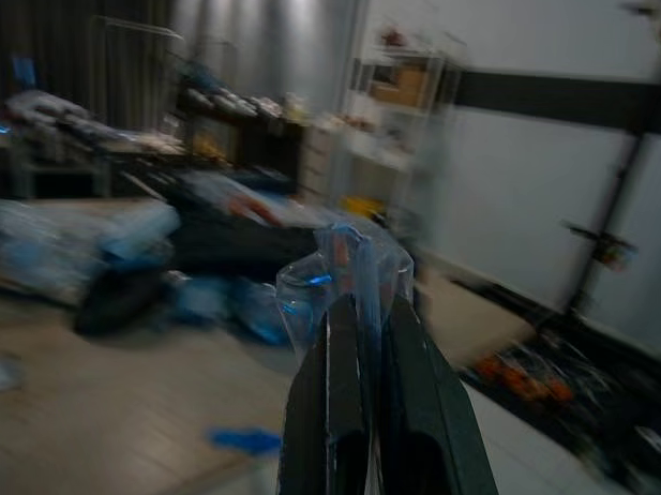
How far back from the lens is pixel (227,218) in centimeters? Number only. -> 58.4
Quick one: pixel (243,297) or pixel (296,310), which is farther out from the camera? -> pixel (243,297)
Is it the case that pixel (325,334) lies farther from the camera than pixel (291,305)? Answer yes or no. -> No.
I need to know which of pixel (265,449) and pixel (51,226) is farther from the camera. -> pixel (51,226)
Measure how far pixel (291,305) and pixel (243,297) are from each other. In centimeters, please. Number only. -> 33.8
